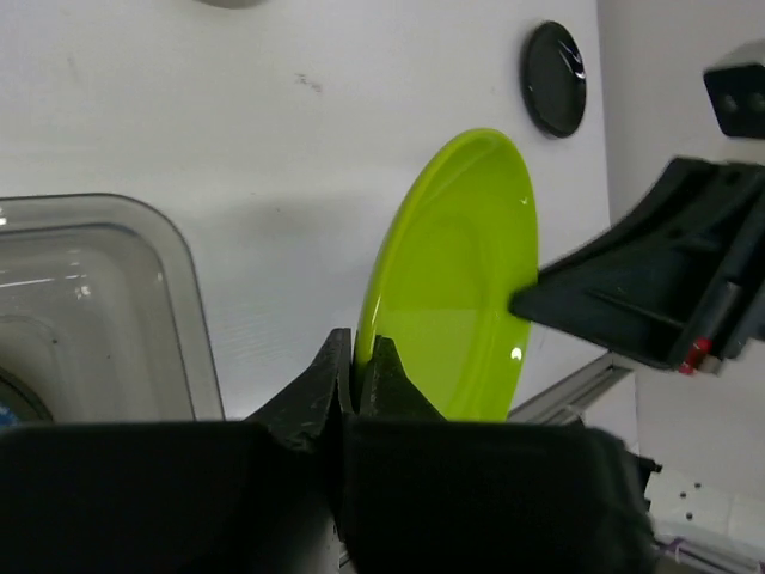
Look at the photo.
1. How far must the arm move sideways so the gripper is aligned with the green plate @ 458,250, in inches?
1.5 in right.
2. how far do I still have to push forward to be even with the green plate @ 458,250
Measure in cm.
Around 6.1 cm.
